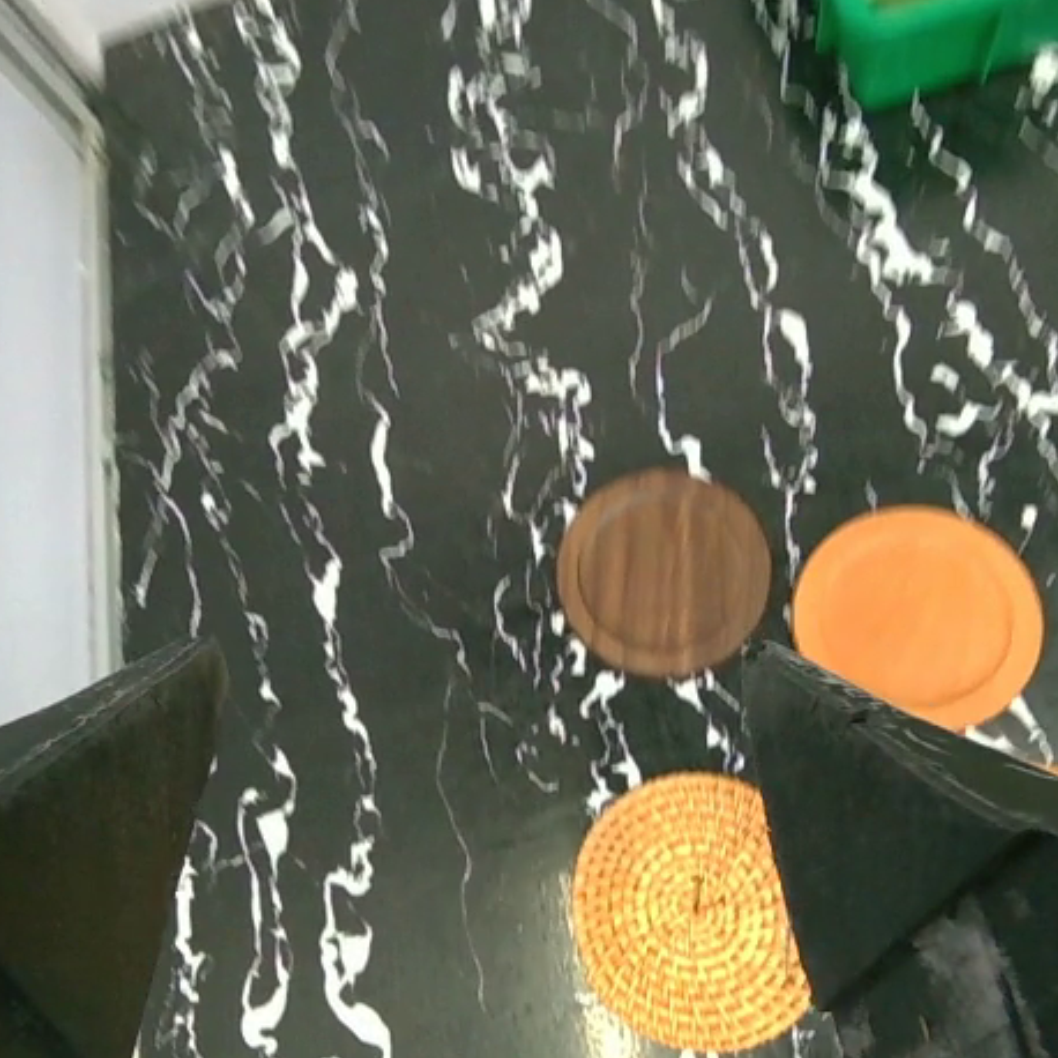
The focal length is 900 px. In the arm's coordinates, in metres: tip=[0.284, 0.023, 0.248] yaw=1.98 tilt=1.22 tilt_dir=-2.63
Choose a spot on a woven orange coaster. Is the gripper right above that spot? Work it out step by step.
Woven orange coaster: at (696, 909)
Going straight down, the gripper lands at: (631, 786)
Gap right in the image ≈ 0.022 m
Gap up in the image ≈ -0.045 m
Image right, in the arm's axes = (cos(yaw), sin(yaw)) = (cos(1.98), sin(1.98)) = (-0.398, 0.917)
Image up, in the arm's axes = (-sin(yaw), cos(yaw)) = (-0.917, -0.398)
Move = gap right × image right + gap up × image up = 0.022 × (-0.398, 0.917) + (-0.045) × (-0.917, -0.398) = (0.033, 0.038) m
Target = tip + move = (0.284, 0.023) + (0.033, 0.038) = (0.317, 0.061) m
Length of the move = √(0.033² + 0.038²) = 0.050 m
Lined up (within 0.02 m)? 0.050 ≥ 0.02, so no
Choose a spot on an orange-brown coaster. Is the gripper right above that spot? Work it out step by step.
Orange-brown coaster: at (920, 615)
Going straight down, the gripper lands at: (631, 786)
Gap right in the image ≈ 0.114 m
Gap up in the image ≈ 0.063 m
Image right, in the arm's axes = (cos(yaw), sin(yaw)) = (cos(1.98), sin(1.98)) = (-0.398, 0.917)
Image up, in the arm's axes = (-sin(yaw), cos(yaw)) = (-0.917, -0.398)
Move = gap right × image right + gap up × image up = 0.114 × (-0.398, 0.917) + 0.063 × (-0.917, -0.398) = (-0.103, 0.079) m
Target = tip + move = (0.284, 0.023) + (-0.103, 0.079) = (0.181, 0.102) m
Length of the move = √((-0.103)² + 0.079²) = 0.130 m
Lined up (within 0.02 m)? 0.130 ≥ 0.02, so no
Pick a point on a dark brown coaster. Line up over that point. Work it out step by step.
Dark brown coaster: at (664, 569)
Going straight down, the gripper lands at: (631, 786)
Gap right in the image ≈ 0.018 m
Gap up in the image ≈ 0.088 m
Image right, in the arm's axes = (cos(yaw), sin(yaw)) = (cos(1.98), sin(1.98)) = (-0.398, 0.917)
Image up, in the arm's axes = (-sin(yaw), cos(yaw)) = (-0.917, -0.398)
Move = gap right × image right + gap up × image up = 0.018 × (-0.398, 0.917) + 0.088 × (-0.917, -0.398) = (-0.088, -0.019) m
Target = tip + move = (0.284, 0.023) + (-0.088, -0.019) = (0.196, 0.004) m
Length of the move = √((-0.088)² + (-0.019)²) = 0.090 m
Lined up already (within 0.02 m)? 0.090 ≥ 0.02, so no
